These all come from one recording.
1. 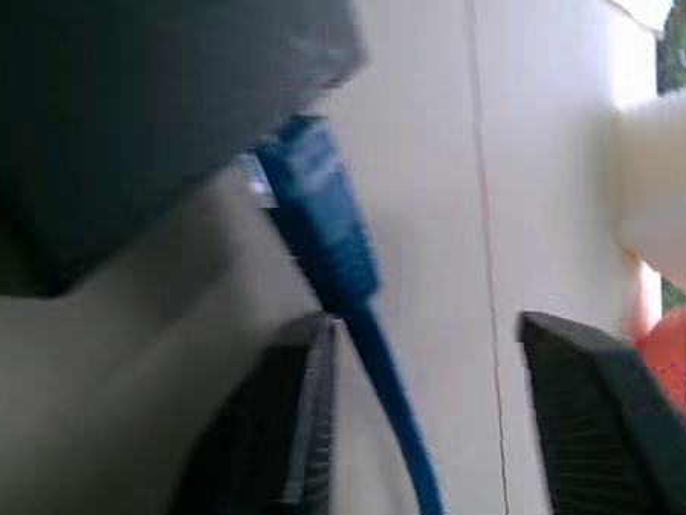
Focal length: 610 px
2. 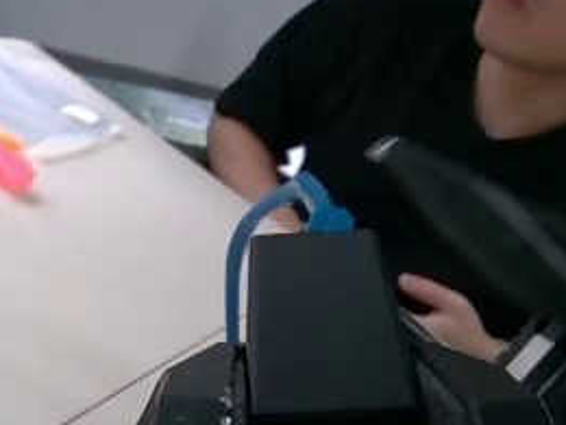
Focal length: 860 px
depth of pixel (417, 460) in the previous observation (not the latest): 11 cm
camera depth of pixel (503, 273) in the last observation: 16 cm
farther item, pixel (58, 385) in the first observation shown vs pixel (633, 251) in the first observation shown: pixel (633, 251) in the first observation shown
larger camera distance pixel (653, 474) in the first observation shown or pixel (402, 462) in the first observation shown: pixel (402, 462) in the first observation shown
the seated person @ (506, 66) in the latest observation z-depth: 87 cm
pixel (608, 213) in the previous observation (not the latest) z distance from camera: 30 cm
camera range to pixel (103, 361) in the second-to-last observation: 7 cm
